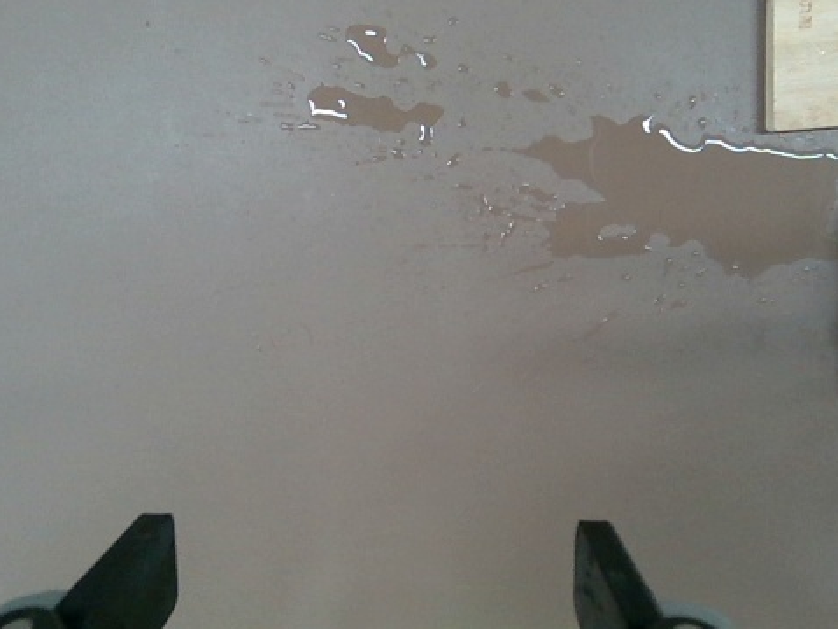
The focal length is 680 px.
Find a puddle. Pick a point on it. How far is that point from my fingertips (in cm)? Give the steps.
Where the fingertips would meet: at (376, 558), depth ≈ 16.4 cm
Puddle: at (340, 106), depth ≈ 61.1 cm
Ahead = object depth - fingertip depth = 61.1 - 16.4 = 44.7 cm
Right of the fingertips ≈ -6.0 cm
Down from the fingertips ≈ -23.9 cm
Distance = √(ahead² + right² + down²) = √(44.7² + (-6.0)² + (-23.9)²) = 51.0 cm
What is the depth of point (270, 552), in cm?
69.3
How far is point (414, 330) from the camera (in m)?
0.649
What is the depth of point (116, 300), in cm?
64.6
